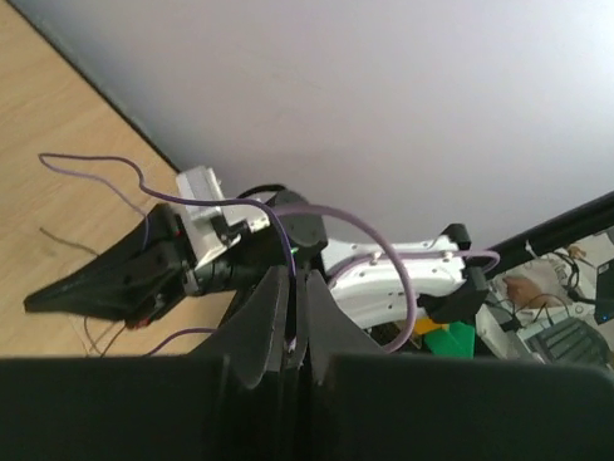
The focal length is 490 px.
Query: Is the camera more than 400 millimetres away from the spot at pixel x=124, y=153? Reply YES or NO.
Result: YES
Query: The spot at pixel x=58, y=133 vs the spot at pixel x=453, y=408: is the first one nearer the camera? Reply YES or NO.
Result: NO
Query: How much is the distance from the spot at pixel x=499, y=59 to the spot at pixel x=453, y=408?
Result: 813 millimetres
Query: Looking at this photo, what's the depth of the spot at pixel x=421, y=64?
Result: 776 millimetres
